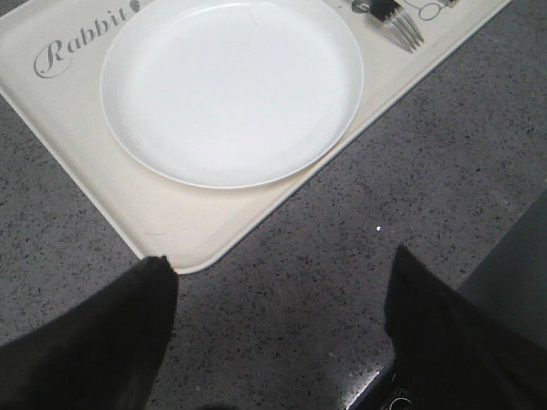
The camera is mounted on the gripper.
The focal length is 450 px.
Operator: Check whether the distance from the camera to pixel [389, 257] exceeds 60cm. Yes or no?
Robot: no
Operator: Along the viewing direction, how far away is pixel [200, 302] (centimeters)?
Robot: 27.3cm
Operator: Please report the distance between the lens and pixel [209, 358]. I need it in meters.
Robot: 0.260m
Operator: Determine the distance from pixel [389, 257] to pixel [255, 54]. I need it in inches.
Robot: 7.2in
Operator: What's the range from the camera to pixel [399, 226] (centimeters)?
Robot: 28.8cm
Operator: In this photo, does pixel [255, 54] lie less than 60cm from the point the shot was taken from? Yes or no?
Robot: yes
